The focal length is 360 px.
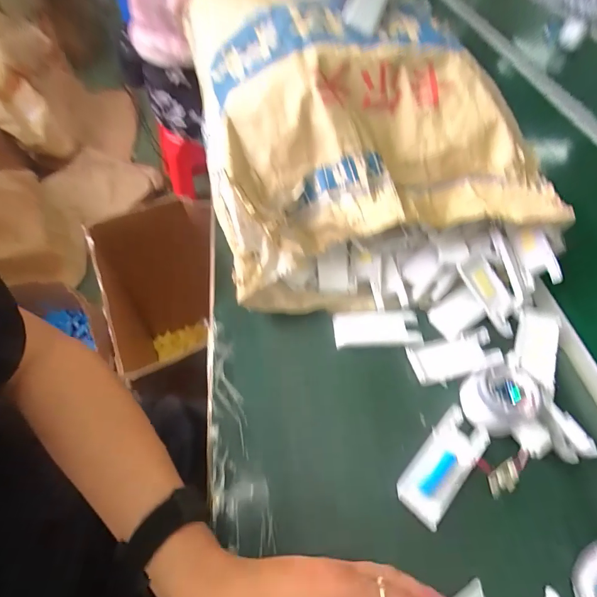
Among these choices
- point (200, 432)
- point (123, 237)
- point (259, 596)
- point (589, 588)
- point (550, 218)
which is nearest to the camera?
point (259, 596)

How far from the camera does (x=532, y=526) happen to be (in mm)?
335

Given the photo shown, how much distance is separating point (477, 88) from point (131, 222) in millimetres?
945

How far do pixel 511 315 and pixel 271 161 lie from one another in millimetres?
344

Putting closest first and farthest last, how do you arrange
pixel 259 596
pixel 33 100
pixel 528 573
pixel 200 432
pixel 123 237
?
pixel 259 596, pixel 528 573, pixel 200 432, pixel 123 237, pixel 33 100

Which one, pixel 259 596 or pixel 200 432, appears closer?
pixel 259 596

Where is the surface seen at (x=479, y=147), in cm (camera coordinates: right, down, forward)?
(20.4, -17.1, 40.4)

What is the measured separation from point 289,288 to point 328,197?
0.388ft

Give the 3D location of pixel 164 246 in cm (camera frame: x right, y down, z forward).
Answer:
(-41.3, -16.0, 109.8)

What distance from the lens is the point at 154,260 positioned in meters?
1.150

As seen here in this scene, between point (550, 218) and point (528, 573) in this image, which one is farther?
point (550, 218)

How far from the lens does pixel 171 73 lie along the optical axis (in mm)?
1125

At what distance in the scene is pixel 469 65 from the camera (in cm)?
42.4

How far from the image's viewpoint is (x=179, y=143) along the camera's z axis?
1.320 meters

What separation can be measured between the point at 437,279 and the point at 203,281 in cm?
88.2

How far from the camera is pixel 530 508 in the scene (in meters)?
0.345

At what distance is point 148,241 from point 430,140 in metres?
0.920

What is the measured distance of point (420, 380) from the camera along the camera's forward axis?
0.395 metres

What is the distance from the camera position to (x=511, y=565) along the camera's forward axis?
318 millimetres

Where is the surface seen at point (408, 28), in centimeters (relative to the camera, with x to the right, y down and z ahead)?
(13.4, -33.0, 43.6)

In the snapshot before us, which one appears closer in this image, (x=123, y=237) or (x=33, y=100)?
(x=123, y=237)

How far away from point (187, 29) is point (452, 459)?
103.3 centimetres

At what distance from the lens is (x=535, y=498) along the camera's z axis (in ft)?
1.159
